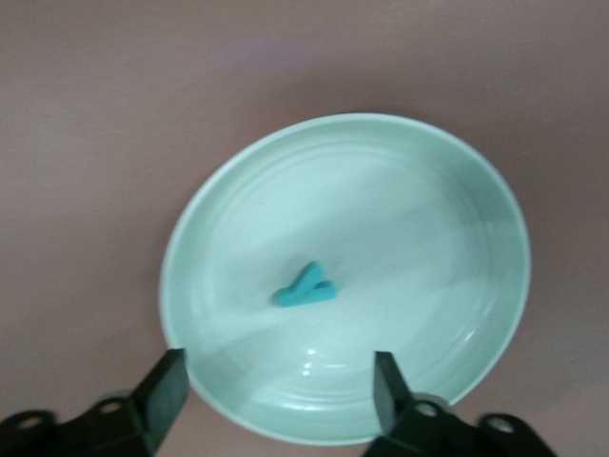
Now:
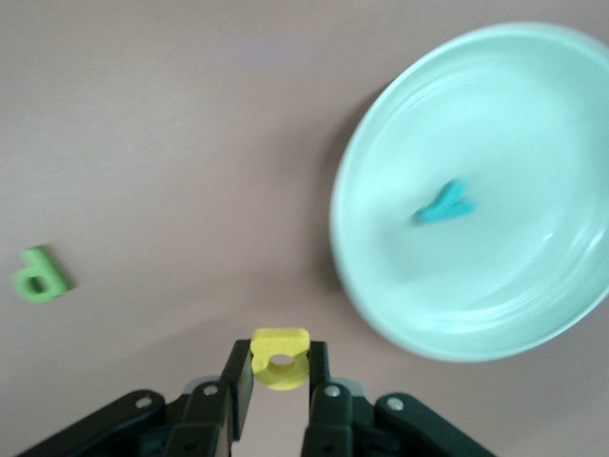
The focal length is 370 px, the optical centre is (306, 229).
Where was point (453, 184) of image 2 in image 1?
[314, 266]
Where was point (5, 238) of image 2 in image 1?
out of view
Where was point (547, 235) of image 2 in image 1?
[421, 320]
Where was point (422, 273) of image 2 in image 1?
[283, 352]
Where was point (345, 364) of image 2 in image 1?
[208, 431]
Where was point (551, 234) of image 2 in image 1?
[425, 319]
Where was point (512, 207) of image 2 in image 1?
[382, 291]
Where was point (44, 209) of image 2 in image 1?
out of view
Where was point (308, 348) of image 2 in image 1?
on the gripper
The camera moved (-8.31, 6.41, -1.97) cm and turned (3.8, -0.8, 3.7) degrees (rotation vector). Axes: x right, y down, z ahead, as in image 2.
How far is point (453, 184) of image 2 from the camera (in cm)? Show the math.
Same point in image 1: (314, 266)
Lens distortion: small
Corrected for the turn = (314, 266) rotated by (-3.8, 0.8, -3.7) degrees = (322, 290)
Disparity in x = 322 - 453 = -131 px
Pixels from centre = 322 - 306 = 16 px
Depth = (focal length * move right - pixels from centre * move ahead) / disparity = (370 * (-8.31) - 16 * (-1.97)) / (-131) = (-3074.7 - (-31.52)) / (-131) = -3043.18 / (-131) = 23.2 cm
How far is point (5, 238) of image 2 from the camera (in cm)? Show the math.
Same point in image 1: out of view, so can't triangulate
Estimated depth ≈ 22.0 cm
